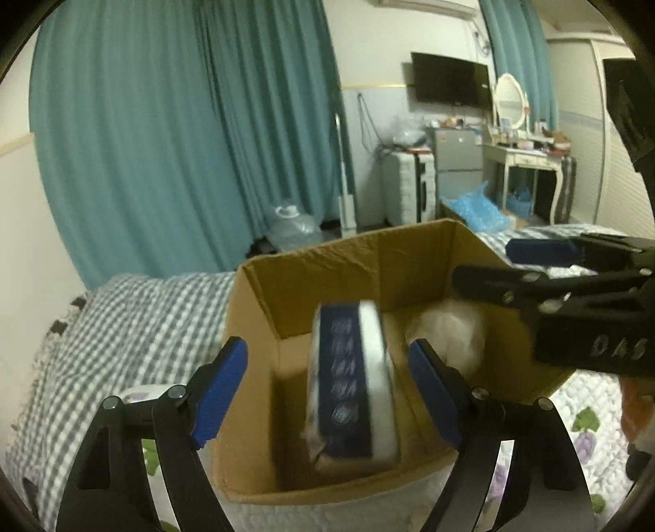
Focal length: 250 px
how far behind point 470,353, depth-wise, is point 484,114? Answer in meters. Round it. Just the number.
1.28
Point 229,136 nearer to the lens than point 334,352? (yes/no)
No
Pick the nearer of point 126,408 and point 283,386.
point 126,408
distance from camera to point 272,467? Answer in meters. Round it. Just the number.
0.14
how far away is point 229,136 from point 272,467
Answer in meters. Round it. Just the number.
1.97
